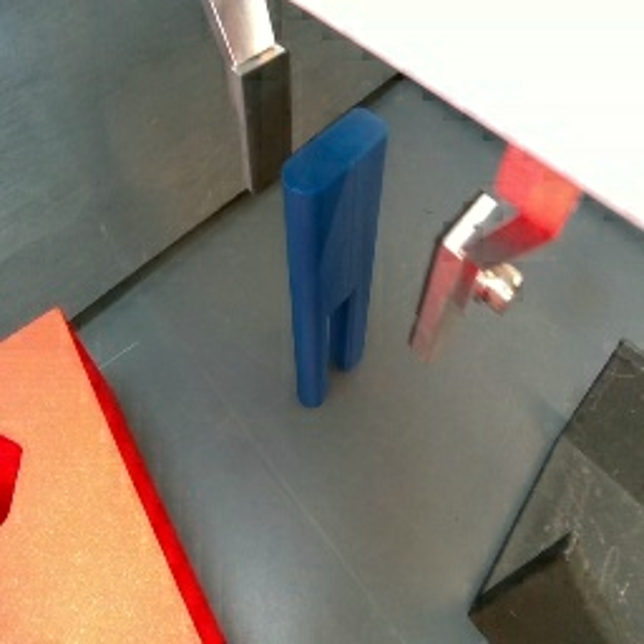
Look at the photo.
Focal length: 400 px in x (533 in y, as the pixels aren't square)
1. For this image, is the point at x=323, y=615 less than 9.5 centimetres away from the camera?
No
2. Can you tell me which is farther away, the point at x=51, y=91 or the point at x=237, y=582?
The point at x=51, y=91
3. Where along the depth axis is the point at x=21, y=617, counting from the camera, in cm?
11.1 centimetres
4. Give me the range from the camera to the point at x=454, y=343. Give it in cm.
21.2 centimetres
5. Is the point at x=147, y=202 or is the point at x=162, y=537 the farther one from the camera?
The point at x=147, y=202
